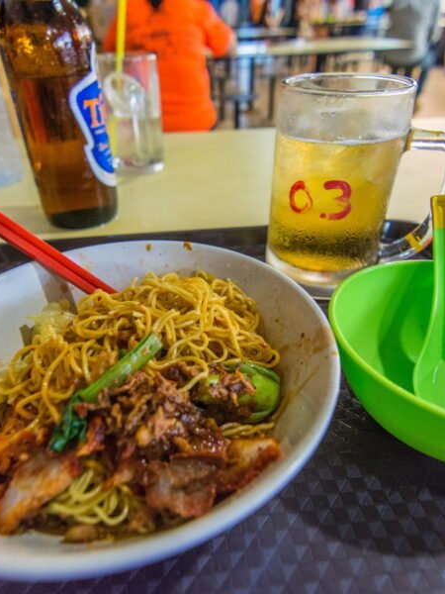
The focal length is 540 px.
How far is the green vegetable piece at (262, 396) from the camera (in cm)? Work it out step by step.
Endpoints: (256, 363), (256, 423)
Physical span ≈ 3.1 cm
Span in pixels = 423 − 363 = 60 px
Depth = focal length × physical span ÷ span in pixels = 540 × 3.1 ÷ 60 = 27.9 cm
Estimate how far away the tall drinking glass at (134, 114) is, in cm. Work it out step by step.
Endpoints: (125, 54), (139, 174)
Physical span ≈ 13.4 cm
Span in pixels = √((139 − 125)² + (174 − 54)²) = 121 px
Depth = focal length × physical span ÷ span in pixels = 540 × 13.4 ÷ 121 = 59.8 cm
